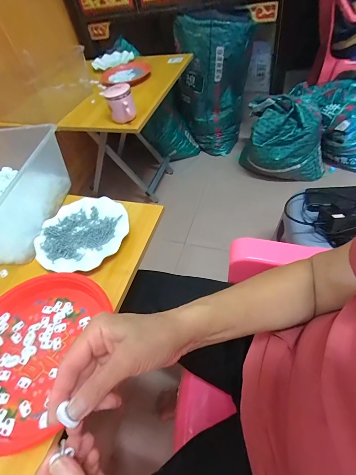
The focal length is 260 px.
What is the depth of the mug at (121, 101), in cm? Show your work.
Edges: (114, 85), (127, 123)
True size ≈ 12.2 cm
Apparent size = √((127 - 114)² + (123 - 85)²) = 40 px
Distance from the camera = focal length · true size / apparent size = 260 · 12.2 / 40 = 79.3 cm
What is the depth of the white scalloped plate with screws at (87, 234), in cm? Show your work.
Edges: (38, 234), (127, 234)
True size ≈ 17.7 cm
Apparent size = 127 - 38 = 89 px
Distance from the camera = focal length · true size / apparent size = 260 · 17.7 / 89 = 51.7 cm
